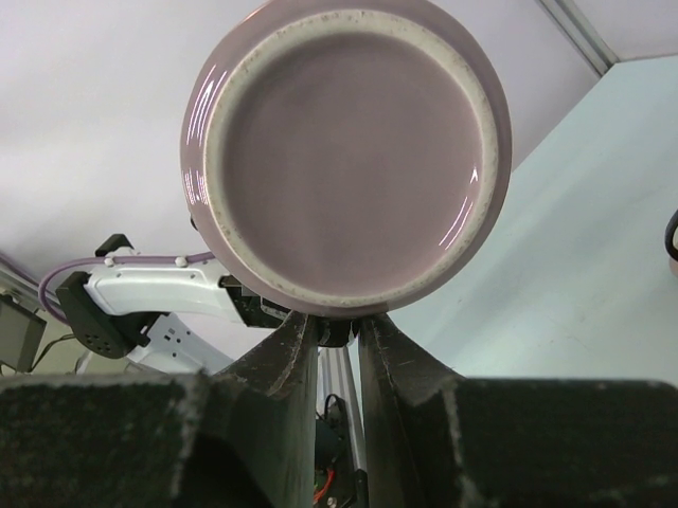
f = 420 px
<question>Can you tell how far the spot at <573, 74> is from the camera, in millimeters? Return JSON.</question>
<answer>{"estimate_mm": 760}</answer>
<question>What's the distance from my viewpoint to the spot at <527, 109>, in millimeters? Return JSON.</question>
<answer>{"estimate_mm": 778}</answer>
<question>Compute the depth difference, the spot at <63, 205> minus the spot at <283, 471>. In millimeters, please. Return JSON.</question>
<answer>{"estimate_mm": 707}</answer>
<question>Please report the distance between the lens and the spot at <303, 202>. In millimeters, please. Return JSON.</question>
<answer>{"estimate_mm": 120}</answer>
